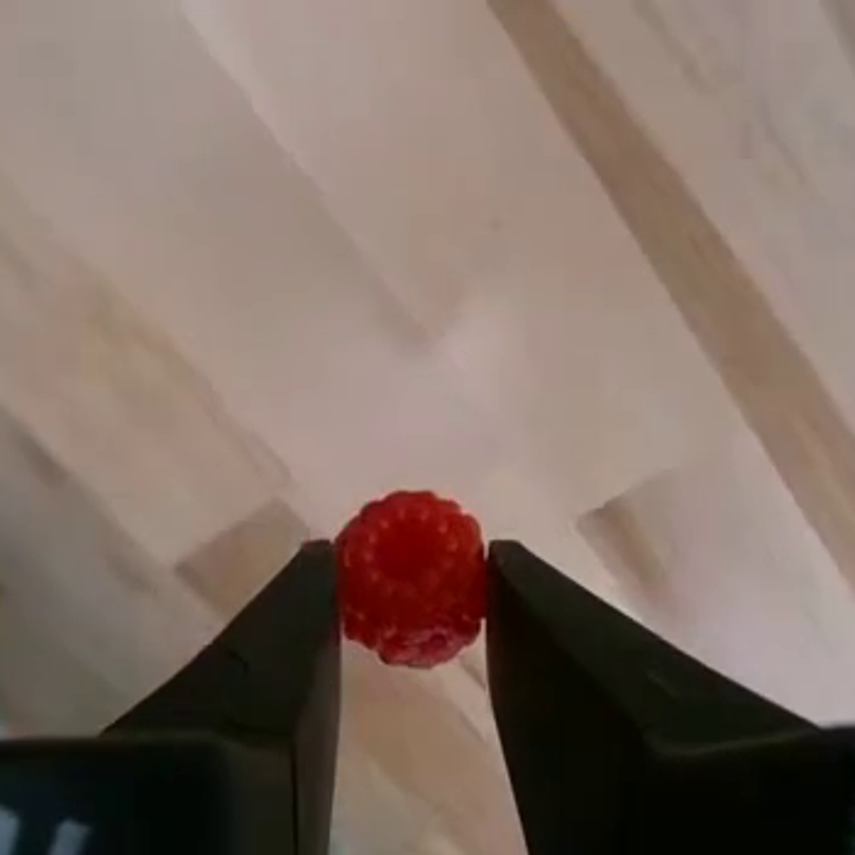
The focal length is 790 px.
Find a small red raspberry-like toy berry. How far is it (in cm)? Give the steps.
Location: (409, 580)
Opposite edges: (411, 492), (411, 668)
Span in the image = 668 - 492 = 176 px
Physical span ≈ 2.4 cm
Distance from the camera = focal length * physical span / span in the image = 790 * 2.4 / 176 = 10.8 cm
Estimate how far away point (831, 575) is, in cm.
18.1
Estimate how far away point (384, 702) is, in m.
0.21
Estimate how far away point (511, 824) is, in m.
0.23
